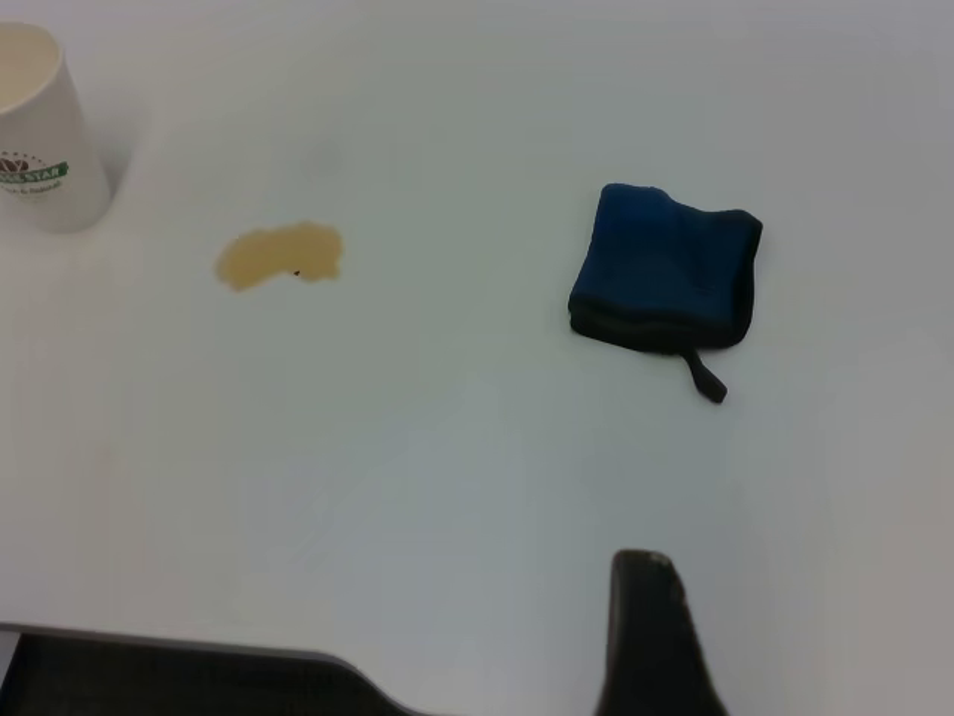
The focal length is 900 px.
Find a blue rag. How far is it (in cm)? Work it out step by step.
Location: (667, 282)
Endpoints: (585, 262), (752, 313)
Size in the image = √((752 - 585)² + (313 - 262)²) = 175 px
True size ≈ 10.3 cm
Distance from the camera = focal length · true size / size in the image = 900 · 10.3 / 175 = 53.0 cm
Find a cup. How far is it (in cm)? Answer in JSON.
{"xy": [51, 170], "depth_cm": 57.0}
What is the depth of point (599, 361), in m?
0.539
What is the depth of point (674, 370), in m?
0.532
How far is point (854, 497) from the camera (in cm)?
48.3
